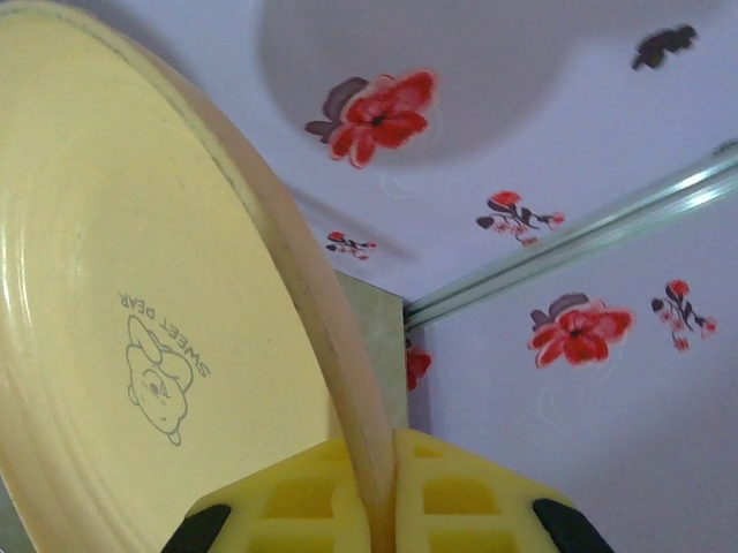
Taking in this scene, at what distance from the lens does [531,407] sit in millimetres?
516

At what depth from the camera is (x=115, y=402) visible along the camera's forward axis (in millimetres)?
160

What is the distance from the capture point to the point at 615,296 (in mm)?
481

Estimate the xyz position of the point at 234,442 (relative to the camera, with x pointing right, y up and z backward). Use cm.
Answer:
(-3.9, -4.7, -12.5)

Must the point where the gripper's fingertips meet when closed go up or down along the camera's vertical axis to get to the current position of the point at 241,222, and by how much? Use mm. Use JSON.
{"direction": "up", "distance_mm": 48}

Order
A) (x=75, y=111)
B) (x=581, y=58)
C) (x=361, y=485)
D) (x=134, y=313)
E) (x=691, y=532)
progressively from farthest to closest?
(x=691, y=532) → (x=581, y=58) → (x=134, y=313) → (x=75, y=111) → (x=361, y=485)

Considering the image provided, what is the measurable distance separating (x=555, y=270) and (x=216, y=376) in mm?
499

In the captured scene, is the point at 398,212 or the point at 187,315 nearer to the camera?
the point at 187,315

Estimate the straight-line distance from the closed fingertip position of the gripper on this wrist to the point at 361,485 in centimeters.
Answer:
2.8

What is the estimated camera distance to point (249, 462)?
0.124 metres

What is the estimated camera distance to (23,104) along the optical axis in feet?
0.396

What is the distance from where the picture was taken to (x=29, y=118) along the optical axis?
123 mm

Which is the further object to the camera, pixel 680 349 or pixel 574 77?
pixel 680 349

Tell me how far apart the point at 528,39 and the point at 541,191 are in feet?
0.582

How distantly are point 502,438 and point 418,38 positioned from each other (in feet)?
1.429

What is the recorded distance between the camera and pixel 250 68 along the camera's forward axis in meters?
0.342

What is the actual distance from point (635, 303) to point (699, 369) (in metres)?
0.085

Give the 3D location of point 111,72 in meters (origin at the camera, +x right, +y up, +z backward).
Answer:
(-0.057, 0.045, -0.097)

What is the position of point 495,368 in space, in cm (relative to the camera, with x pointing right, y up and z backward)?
(15.6, -11.5, -56.8)

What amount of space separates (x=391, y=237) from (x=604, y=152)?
0.238 meters

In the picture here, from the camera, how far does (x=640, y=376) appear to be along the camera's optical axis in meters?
0.440

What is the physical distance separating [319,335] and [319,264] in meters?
0.012

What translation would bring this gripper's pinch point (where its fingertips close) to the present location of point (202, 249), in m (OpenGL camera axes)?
(-0.043, 0.043, -0.015)

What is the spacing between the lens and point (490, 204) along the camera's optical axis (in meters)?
0.485

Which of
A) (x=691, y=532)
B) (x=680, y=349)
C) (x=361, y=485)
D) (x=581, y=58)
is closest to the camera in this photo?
(x=361, y=485)

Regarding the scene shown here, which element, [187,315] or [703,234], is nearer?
[187,315]

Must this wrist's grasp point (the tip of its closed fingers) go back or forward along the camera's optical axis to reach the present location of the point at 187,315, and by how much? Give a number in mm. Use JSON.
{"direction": "forward", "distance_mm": 29}
